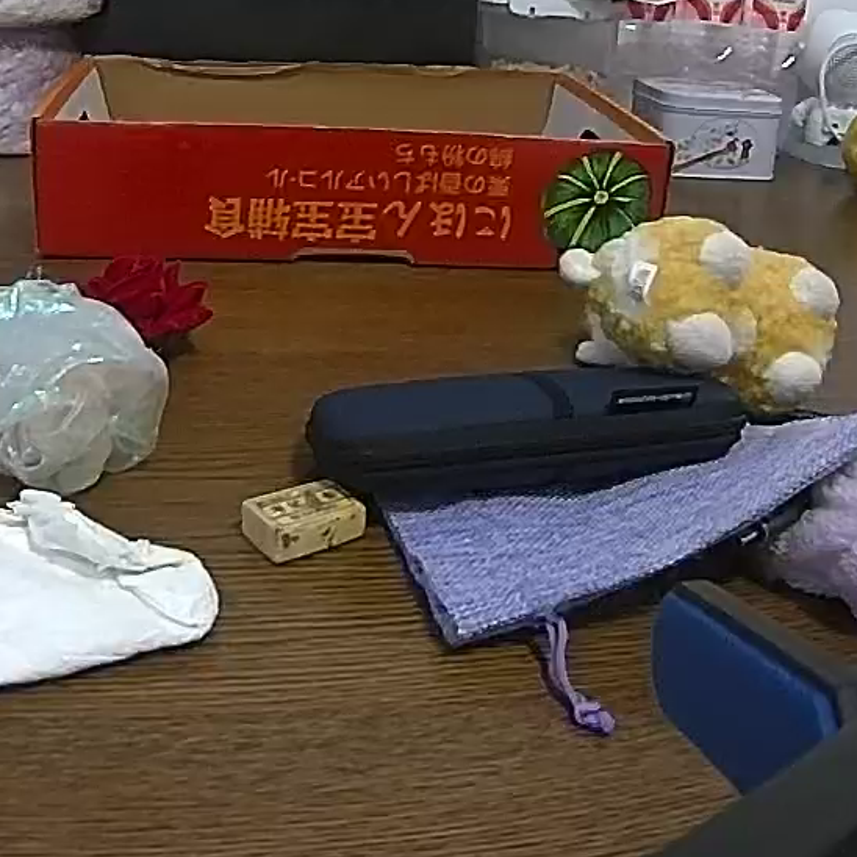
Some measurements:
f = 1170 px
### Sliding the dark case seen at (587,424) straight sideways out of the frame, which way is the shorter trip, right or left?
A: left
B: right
B

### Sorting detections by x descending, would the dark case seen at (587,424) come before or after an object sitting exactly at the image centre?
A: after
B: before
B

